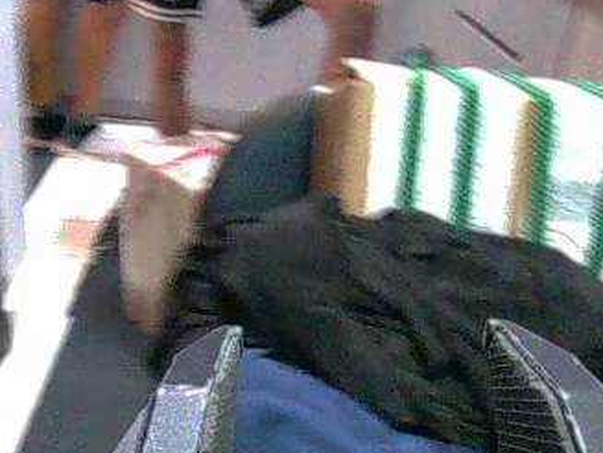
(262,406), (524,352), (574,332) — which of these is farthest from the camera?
(574,332)

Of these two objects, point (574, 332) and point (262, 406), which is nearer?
point (262, 406)

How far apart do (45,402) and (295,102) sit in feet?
2.417

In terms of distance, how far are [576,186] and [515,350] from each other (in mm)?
472

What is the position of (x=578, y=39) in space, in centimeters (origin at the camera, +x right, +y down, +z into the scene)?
(42.6, -28.8, 118.5)

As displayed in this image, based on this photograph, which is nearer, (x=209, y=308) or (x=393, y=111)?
(x=209, y=308)

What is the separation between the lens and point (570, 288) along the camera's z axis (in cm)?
49.2

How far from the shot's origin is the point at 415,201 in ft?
1.723

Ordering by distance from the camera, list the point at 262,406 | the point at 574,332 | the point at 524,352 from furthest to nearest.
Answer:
1. the point at 574,332
2. the point at 262,406
3. the point at 524,352

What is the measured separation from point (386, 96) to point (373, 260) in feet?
0.458

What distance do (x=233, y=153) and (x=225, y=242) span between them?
0.210 metres

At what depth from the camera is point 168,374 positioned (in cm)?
8.9

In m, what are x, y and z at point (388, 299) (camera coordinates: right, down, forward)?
(0.048, 0.041, 0.418)

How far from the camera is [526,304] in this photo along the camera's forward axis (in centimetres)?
48.4

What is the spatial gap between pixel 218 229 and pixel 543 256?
23.0cm

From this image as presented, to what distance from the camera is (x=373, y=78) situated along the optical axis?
1.701 ft

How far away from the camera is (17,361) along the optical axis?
1168 mm

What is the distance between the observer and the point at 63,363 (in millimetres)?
1186

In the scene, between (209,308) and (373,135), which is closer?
(209,308)

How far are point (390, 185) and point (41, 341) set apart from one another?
0.880 meters

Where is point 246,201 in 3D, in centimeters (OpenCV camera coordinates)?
(-4.3, -1.9, 58.1)

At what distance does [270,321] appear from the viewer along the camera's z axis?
37.5 centimetres

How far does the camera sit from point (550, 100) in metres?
0.534
